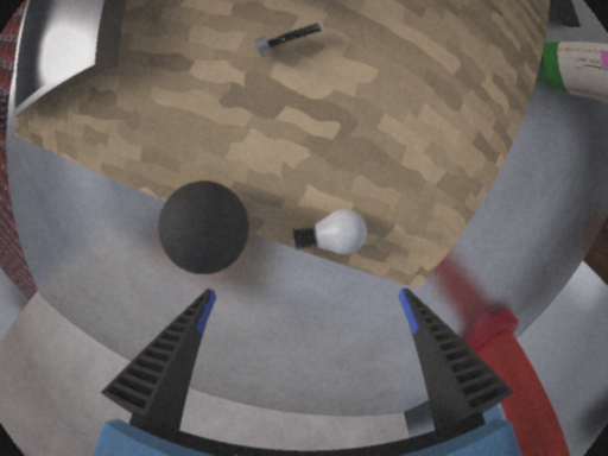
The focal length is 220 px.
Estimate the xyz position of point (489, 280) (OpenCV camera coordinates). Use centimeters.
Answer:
(17.6, 5.0, 15.7)

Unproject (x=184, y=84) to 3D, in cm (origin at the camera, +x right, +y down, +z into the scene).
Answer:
(-5.7, -6.9, 8.2)

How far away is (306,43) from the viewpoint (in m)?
0.08

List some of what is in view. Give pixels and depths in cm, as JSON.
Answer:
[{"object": "bolt", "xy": [265, 45], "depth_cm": 6.9}, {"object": "bulb", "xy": [333, 233], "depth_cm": 10.2}, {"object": "ball", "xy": [203, 227], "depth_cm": 7.6}]

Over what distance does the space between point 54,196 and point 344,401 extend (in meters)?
0.45

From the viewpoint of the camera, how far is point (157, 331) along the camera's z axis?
0.585ft

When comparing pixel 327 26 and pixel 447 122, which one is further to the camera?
pixel 447 122

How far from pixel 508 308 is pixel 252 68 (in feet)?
1.16

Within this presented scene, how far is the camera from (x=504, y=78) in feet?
0.25

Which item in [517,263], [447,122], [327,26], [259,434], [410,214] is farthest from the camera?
[259,434]

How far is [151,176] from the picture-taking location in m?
0.10

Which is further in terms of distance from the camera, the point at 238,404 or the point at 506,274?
the point at 238,404

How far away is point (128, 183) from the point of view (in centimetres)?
10.4

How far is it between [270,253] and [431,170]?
0.342 ft

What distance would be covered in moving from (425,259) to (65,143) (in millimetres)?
266

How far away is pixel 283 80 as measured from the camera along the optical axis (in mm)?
85

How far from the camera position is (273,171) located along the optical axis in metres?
0.11

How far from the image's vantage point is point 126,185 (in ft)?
0.35
